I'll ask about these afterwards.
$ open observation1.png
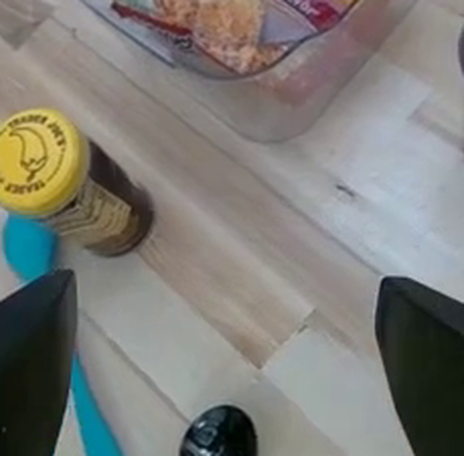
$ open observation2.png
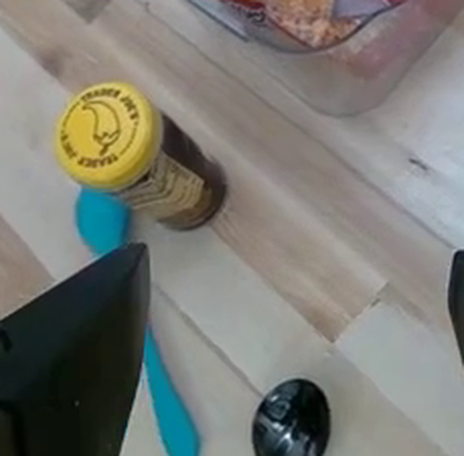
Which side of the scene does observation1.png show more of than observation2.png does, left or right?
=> right
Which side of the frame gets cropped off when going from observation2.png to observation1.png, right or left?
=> left
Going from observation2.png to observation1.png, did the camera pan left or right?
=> right
